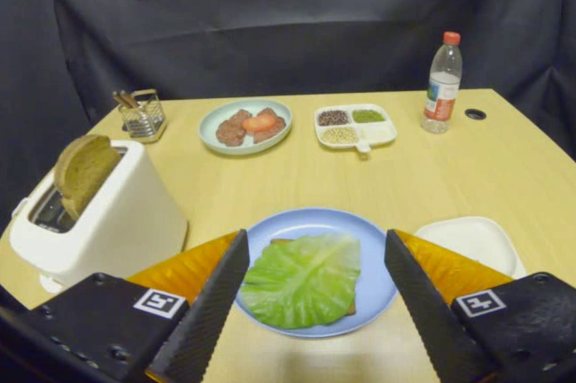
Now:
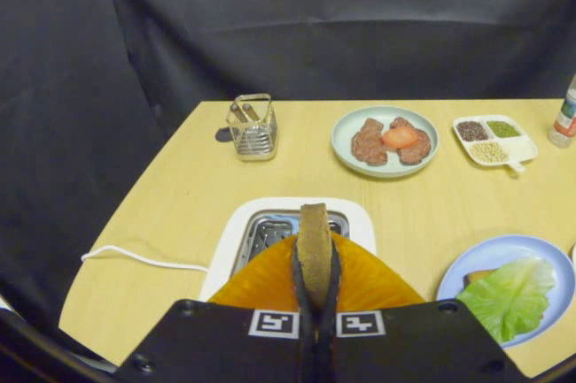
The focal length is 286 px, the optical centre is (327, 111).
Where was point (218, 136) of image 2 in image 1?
[124, 127]
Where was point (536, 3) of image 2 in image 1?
out of view
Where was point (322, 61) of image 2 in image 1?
[217, 64]
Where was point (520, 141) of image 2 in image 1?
[380, 126]
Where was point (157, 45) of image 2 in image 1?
[91, 55]
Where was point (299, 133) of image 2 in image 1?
[183, 122]
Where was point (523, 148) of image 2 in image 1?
[380, 131]
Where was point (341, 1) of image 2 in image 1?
[230, 10]
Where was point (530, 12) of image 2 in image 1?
[420, 6]
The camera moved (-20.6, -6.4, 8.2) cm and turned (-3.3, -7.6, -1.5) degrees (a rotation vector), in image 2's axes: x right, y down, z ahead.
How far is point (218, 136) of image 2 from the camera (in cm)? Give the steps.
In image 1: (124, 127)
Lens distortion: too large to triangulate
Depth by eye ≈ 58.7 cm
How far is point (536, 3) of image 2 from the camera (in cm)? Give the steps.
In image 1: out of view, so can't triangulate
Depth by eye ≈ 60.6 cm
